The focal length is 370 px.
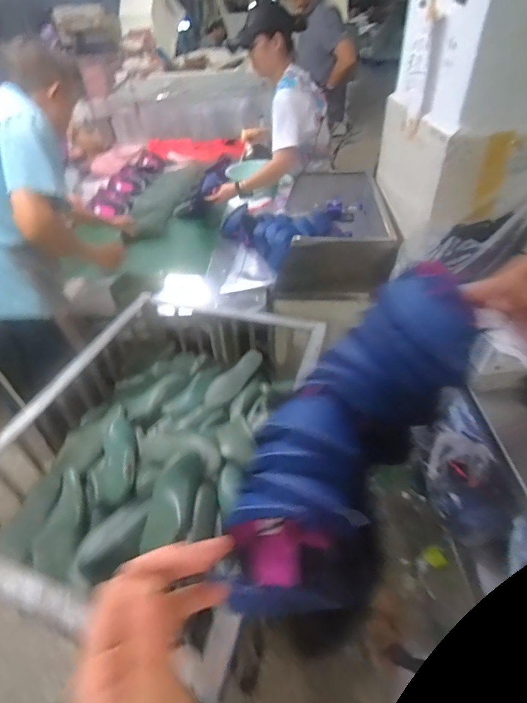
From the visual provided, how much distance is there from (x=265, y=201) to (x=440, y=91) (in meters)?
1.057

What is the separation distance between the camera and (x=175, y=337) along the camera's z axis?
1.242 m

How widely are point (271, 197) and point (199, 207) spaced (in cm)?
39.1

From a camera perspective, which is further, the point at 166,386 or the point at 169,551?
the point at 166,386

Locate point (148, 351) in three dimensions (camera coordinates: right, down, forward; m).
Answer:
(-0.376, 0.001, 1.193)

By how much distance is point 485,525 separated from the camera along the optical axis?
0.932 m

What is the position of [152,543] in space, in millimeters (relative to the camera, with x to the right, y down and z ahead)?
(-206, 355, 676)

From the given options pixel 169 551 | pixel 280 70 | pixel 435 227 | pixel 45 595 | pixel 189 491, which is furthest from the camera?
pixel 280 70

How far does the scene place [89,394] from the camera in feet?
3.342

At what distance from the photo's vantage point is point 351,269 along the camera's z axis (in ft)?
4.345

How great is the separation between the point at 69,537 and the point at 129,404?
0.380 meters

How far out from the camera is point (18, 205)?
2.833ft

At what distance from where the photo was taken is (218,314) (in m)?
1.105

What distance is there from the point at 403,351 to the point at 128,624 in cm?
34.3

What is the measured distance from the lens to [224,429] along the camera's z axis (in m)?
0.863

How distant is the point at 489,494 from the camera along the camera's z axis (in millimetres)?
929

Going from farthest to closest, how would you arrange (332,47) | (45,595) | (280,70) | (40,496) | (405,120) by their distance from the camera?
(332,47) > (280,70) > (405,120) > (40,496) > (45,595)

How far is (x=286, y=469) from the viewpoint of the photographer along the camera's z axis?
38.0 centimetres

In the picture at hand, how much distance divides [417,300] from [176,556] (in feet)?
1.137

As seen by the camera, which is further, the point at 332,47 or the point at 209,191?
the point at 332,47

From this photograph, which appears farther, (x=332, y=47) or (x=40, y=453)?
(x=332, y=47)

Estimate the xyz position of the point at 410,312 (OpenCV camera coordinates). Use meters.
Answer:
(0.166, -0.044, 0.412)

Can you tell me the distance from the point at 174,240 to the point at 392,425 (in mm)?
1534
